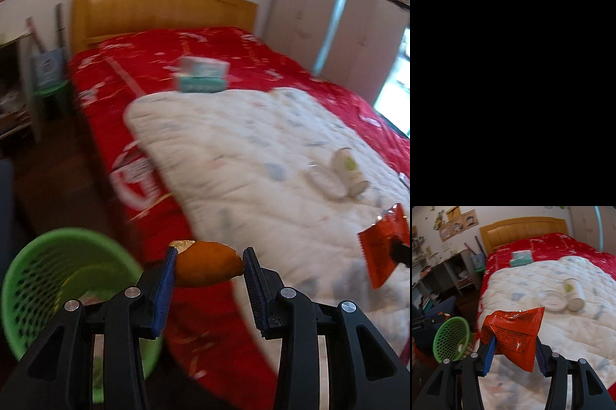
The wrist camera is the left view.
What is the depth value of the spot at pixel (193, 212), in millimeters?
288 millimeters

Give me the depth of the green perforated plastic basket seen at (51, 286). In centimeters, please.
31.5 centimeters

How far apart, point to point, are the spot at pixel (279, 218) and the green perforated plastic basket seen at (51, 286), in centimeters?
44.0 centimeters

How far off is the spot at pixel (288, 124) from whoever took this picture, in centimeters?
49.0 centimeters

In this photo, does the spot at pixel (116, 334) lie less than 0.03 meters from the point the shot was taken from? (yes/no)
no

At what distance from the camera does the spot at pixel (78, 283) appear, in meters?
0.405 meters

